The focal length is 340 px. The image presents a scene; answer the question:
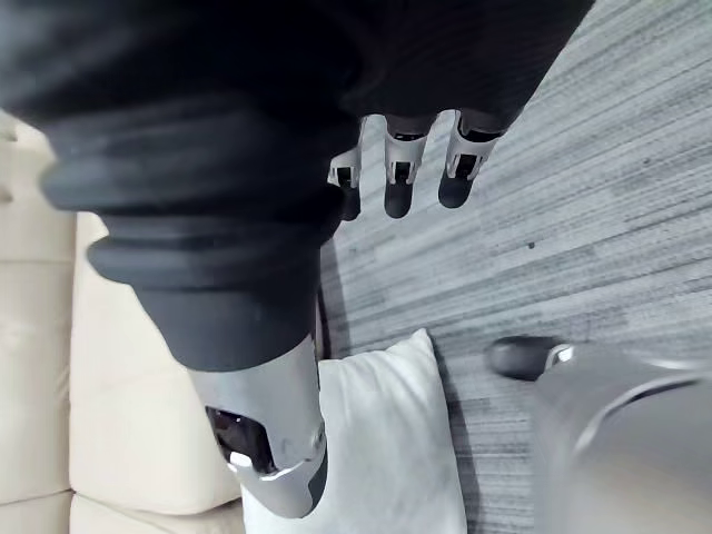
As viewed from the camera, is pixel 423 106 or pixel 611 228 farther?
pixel 611 228

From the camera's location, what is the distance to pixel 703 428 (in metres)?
0.147

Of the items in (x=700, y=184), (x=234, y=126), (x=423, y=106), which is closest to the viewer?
(x=234, y=126)

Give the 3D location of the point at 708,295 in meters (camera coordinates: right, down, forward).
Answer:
(0.478, 0.022, 0.436)

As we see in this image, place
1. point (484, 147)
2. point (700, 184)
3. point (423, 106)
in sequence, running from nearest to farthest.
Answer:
point (423, 106) < point (484, 147) < point (700, 184)

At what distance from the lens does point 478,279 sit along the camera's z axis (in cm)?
60.2

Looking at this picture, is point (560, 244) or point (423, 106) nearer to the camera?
point (423, 106)

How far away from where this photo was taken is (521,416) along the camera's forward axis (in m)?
0.526

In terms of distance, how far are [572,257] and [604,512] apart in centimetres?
46.3

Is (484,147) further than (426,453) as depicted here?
No

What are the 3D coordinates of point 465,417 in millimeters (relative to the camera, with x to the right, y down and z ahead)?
(199, 233, 565)

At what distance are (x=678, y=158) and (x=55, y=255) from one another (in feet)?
4.171

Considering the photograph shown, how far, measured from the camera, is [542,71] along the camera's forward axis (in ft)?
0.269

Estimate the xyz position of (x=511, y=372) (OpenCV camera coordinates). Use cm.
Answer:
(26.2, 14.8, 53.7)

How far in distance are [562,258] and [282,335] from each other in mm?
594

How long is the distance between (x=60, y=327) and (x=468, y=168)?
0.983 metres

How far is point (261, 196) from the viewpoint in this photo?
0.165ft

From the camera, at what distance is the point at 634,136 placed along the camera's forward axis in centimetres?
50.3

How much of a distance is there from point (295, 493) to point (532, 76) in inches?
4.49

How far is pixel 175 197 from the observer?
0.050 metres

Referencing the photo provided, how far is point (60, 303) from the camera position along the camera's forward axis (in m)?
0.798

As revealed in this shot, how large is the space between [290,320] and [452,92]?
2.47 inches

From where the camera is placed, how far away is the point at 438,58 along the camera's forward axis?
0.210ft
